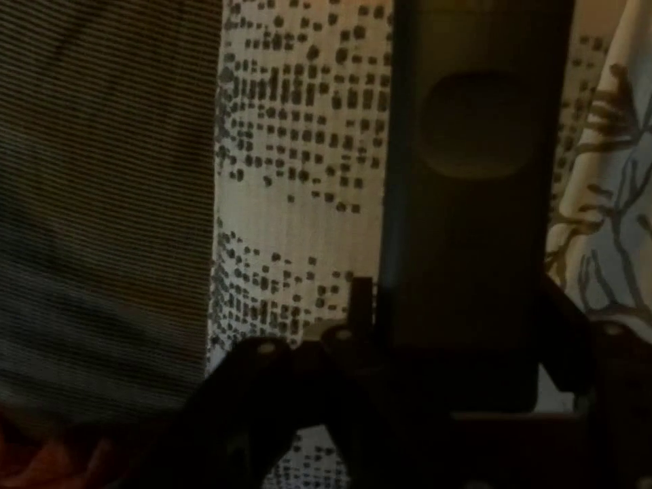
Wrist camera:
Q: What's the depth of the surface at 254,120 in this frame (cm)? No need to be exact.
A: 25
Q: Check whether the surface at 22,52 lies at a greater depth than the surface at 179,407.
A: No.
Q: whats closer to the camera the surface at 343,125 or the surface at 190,125
A: surface at 343,125
Q: From this vantage point, how far off is the surface at 105,172 (cm)? No need to be exact.
A: 44
Q: In this photo, does the surface at 80,269 lie less than 90 centimetres from the point the shot was taken from?
A: Yes.
